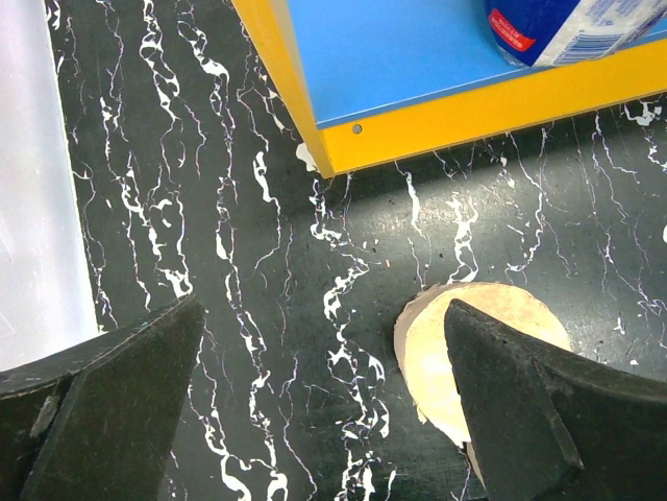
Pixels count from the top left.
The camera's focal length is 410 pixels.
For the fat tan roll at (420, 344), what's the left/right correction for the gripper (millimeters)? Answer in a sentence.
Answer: The off-center distance of the fat tan roll at (420, 344) from the gripper centerline is 68 millimeters to the right.
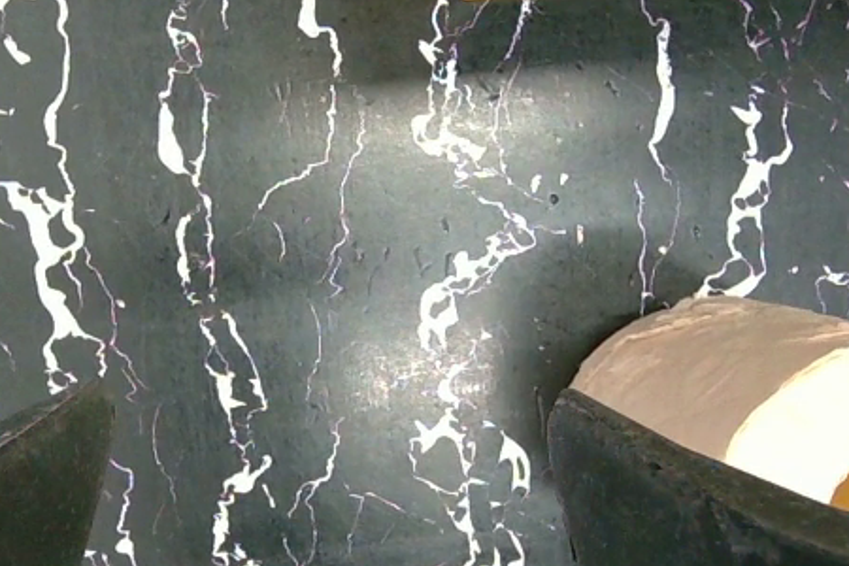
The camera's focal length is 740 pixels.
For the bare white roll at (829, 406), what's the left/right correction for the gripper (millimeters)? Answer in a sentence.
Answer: The off-center distance of the bare white roll at (829, 406) from the gripper centerline is 143 millimeters to the right.
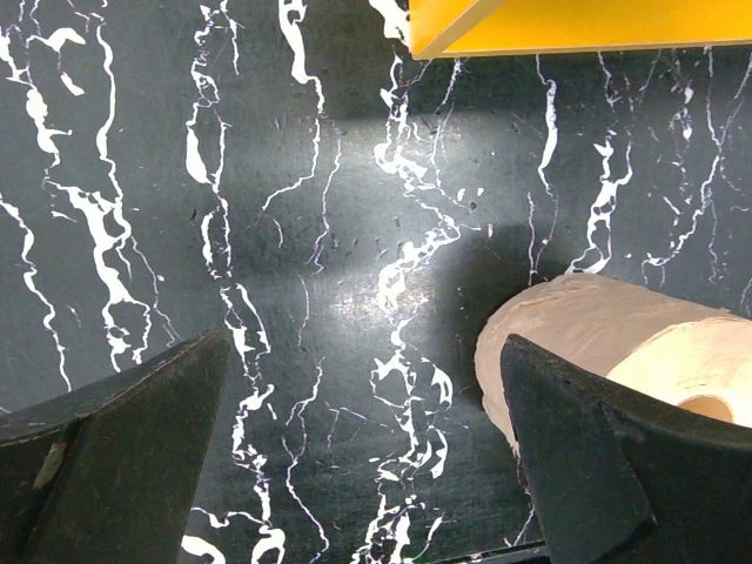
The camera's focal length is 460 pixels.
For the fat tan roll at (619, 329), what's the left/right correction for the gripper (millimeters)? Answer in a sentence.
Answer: The off-center distance of the fat tan roll at (619, 329) from the gripper centerline is 111 millimeters to the right.
